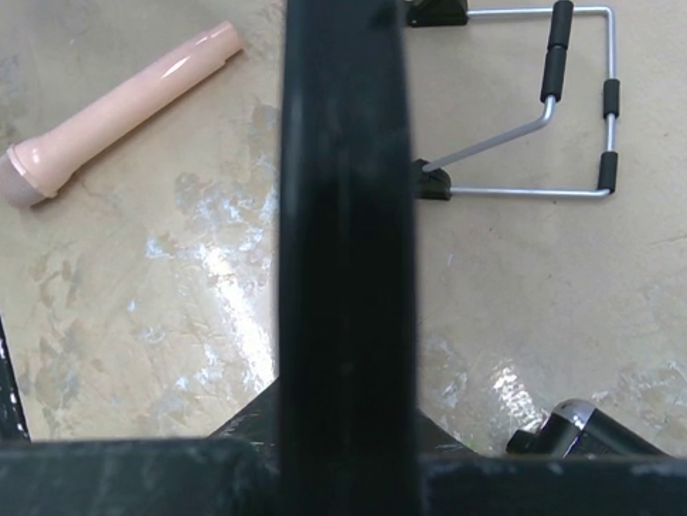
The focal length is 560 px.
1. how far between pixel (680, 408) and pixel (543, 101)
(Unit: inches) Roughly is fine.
8 inches
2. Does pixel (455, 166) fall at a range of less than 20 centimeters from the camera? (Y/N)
N
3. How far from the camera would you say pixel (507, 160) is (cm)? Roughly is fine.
38 centimeters
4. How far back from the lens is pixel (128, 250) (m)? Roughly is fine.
0.43 meters
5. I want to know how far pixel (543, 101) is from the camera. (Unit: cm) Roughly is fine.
38 centimeters
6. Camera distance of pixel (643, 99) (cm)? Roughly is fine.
37 centimeters
